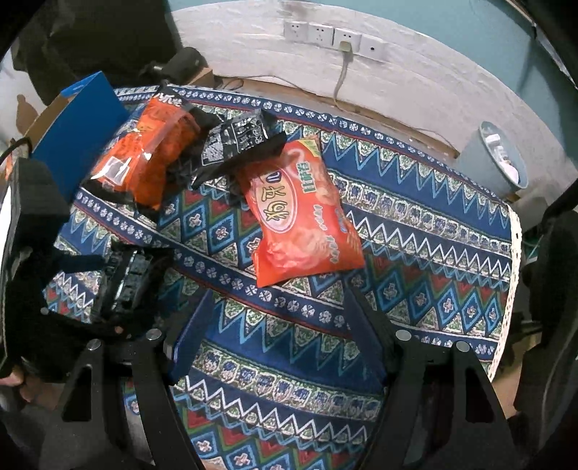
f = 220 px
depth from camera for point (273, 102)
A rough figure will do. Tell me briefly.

I'd say 243 millimeters.

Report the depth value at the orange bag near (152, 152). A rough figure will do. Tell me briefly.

Maybe 179 millimeters.

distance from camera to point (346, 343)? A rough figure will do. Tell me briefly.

Roughly 181 millimeters.

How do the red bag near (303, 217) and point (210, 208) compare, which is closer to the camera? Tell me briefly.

The red bag near (303, 217) is nearer the lens.

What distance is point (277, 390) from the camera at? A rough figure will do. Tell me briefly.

About 164 millimeters.

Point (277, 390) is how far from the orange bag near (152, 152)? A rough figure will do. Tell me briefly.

They're about 250 millimeters apart.

